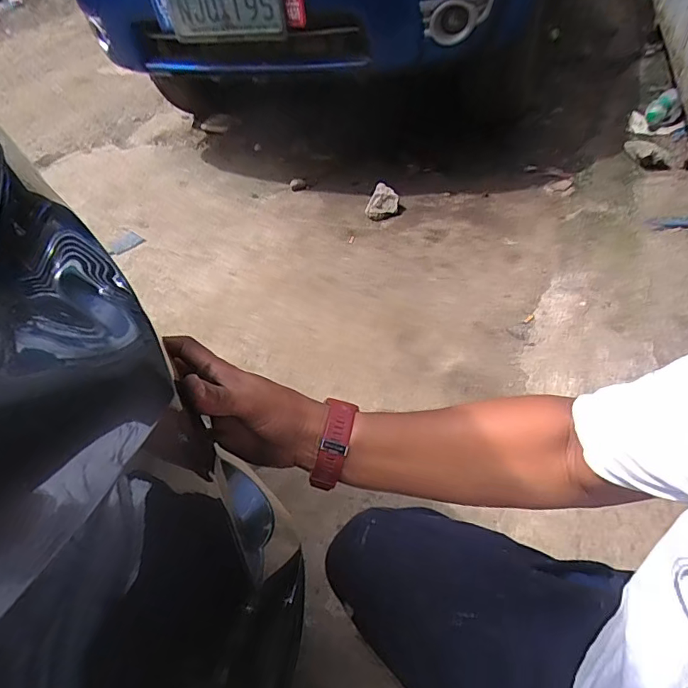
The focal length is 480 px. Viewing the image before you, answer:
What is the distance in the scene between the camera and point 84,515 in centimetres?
37.1

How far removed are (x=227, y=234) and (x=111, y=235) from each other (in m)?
0.430

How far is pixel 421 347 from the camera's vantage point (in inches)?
50.99

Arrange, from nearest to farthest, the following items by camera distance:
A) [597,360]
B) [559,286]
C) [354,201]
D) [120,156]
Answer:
[597,360]
[559,286]
[354,201]
[120,156]

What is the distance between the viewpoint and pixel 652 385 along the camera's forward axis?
34.7 centimetres

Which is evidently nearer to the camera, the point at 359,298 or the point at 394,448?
the point at 394,448

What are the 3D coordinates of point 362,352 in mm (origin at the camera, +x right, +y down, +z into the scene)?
(49, 24, 1298)

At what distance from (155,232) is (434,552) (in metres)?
1.589

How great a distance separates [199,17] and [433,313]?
1.138 meters

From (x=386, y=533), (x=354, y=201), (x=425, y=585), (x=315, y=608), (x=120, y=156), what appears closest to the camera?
(x=425, y=585)

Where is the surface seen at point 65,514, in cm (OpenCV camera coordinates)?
(-21.3, 13.0, 36.6)

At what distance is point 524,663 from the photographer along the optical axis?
491 millimetres

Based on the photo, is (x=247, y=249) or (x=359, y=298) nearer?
(x=359, y=298)

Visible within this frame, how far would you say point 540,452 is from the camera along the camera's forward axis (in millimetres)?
389

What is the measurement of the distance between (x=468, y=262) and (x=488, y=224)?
21.1cm

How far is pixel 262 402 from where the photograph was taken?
1.184 feet

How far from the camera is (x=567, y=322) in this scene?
1.238 m

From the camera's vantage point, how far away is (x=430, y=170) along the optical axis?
192.8 cm

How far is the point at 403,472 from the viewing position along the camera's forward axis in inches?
15.75

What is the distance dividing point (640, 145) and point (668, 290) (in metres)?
0.806

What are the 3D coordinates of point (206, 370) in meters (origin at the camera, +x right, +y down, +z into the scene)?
(-0.116, 0.022, 0.402)

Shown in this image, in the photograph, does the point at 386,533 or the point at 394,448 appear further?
the point at 386,533

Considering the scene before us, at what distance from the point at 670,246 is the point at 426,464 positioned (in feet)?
4.534
